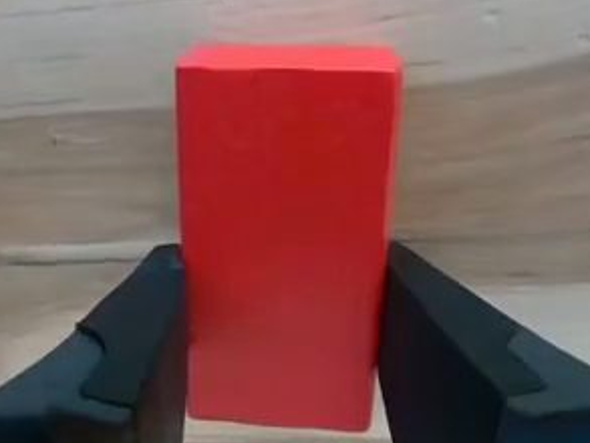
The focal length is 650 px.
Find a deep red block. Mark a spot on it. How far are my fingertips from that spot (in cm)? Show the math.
Where the fingertips would meet: pixel (282, 281), depth ≈ 11.0 cm
Deep red block: pixel (286, 109), depth ≈ 8.7 cm
Ahead = object depth − fingertip depth = 8.7 − 11.0 = -2.3 cm
Right of the fingertips ≈ -0.2 cm
Down from the fingertips ≈ -2.7 cm
Distance = √(ahead² + right² + down²) = √((-2.3)² + (-0.2)² + (-2.7)²) = 3.6 cm
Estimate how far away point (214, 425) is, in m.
0.128
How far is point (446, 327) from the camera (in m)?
0.077
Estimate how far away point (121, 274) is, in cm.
11.9
